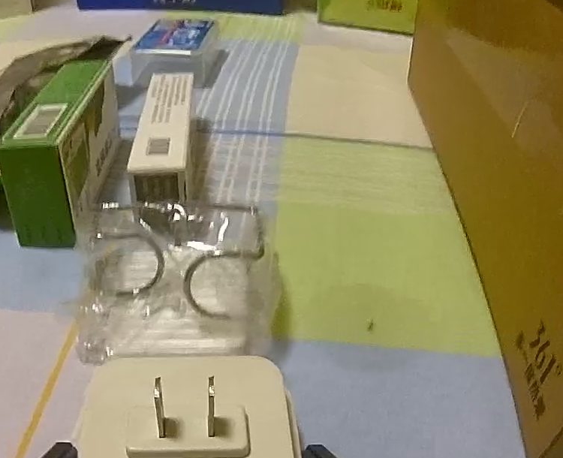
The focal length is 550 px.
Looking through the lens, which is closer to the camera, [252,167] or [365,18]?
[252,167]

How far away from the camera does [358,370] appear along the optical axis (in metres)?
0.206

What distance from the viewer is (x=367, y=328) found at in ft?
0.737

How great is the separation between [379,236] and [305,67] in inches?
8.57

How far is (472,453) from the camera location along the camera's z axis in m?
0.179

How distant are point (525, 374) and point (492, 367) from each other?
0.023 m

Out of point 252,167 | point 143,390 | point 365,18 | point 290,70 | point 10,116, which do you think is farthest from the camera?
point 365,18

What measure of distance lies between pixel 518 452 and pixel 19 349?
194mm

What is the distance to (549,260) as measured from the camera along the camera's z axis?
181 mm

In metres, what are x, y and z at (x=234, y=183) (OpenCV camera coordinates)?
(-0.025, -0.025, 0.304)

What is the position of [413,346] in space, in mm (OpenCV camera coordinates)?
(54, 45, 219)

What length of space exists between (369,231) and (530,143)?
0.328 feet

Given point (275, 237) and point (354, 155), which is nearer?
point (275, 237)

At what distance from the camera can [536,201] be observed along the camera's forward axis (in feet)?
0.640

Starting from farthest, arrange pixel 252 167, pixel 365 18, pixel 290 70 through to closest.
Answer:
1. pixel 365 18
2. pixel 290 70
3. pixel 252 167

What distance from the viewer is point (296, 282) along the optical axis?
0.798 ft

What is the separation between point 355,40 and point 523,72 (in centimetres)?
32.7

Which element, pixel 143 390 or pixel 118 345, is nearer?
pixel 143 390

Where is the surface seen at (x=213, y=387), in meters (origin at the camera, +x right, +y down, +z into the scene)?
(-0.016, 0.039, 0.134)

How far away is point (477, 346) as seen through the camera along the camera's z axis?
221 mm

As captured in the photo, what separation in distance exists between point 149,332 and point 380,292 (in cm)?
10.2

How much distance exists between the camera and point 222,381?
0.137m

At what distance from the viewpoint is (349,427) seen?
18.5 centimetres
